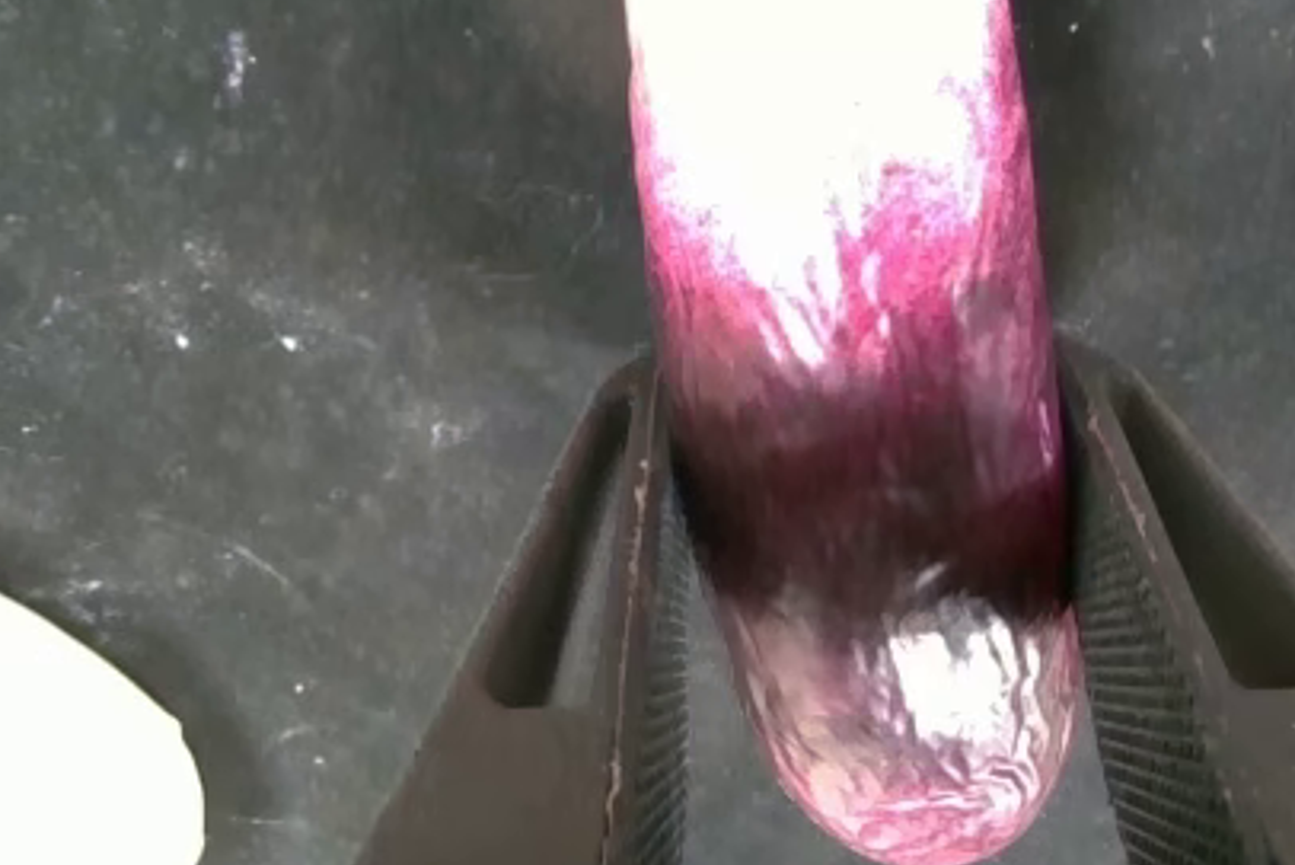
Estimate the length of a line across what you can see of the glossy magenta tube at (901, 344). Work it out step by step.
True size: about 3.7 cm
Endpoints: (661, 373), (1051, 327)
Apparent size = sqrt((1051 - 661)^2 + (373 - 327)^2) = 393 px
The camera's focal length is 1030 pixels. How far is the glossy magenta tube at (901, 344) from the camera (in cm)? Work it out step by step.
Distance from the camera = focal length * true size / apparent size = 1030 * 3.7 / 393 = 9.7 cm
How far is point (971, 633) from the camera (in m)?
0.101
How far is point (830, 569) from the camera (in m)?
0.099
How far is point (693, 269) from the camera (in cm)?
9.3
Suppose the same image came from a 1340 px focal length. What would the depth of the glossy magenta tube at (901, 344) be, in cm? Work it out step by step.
Distance from the camera = focal length * true size / apparent size = 1340 * 3.7 / 393 = 12.6 cm
